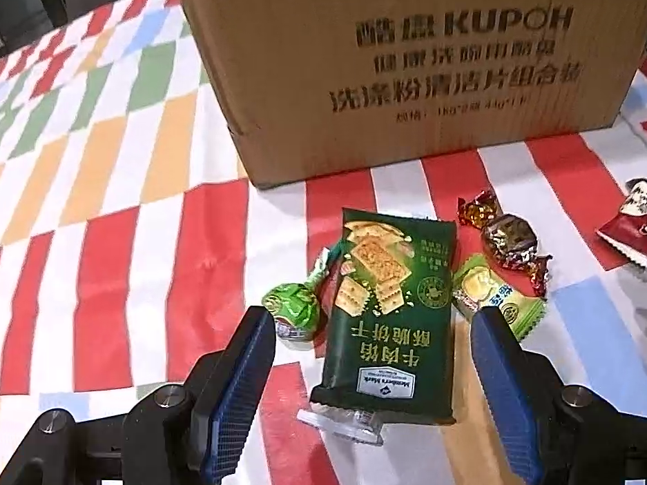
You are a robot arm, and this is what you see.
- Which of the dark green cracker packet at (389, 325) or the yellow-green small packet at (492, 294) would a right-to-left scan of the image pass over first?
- The yellow-green small packet
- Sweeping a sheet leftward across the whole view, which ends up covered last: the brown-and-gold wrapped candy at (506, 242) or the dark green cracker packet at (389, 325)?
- The dark green cracker packet
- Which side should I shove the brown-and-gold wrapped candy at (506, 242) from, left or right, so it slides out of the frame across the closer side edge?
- Left
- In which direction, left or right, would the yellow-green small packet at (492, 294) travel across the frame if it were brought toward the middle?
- Left
